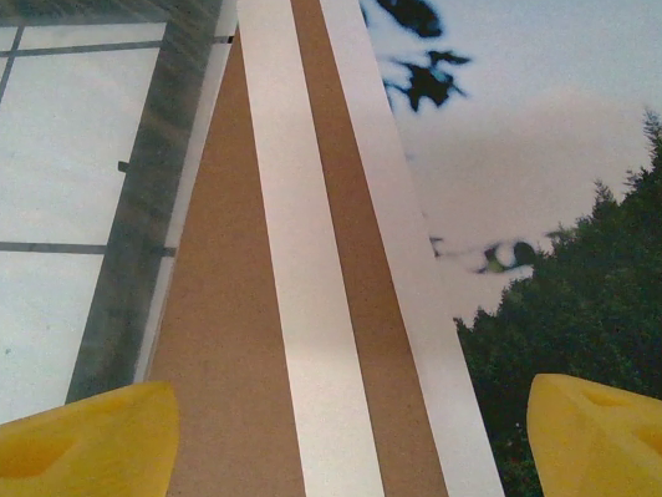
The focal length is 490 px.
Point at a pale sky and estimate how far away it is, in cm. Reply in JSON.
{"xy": [611, 28], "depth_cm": 18.7}
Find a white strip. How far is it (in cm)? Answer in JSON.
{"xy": [454, 414], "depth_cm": 15.6}
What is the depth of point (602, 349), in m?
0.154
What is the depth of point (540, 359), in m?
0.156
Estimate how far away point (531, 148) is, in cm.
17.9
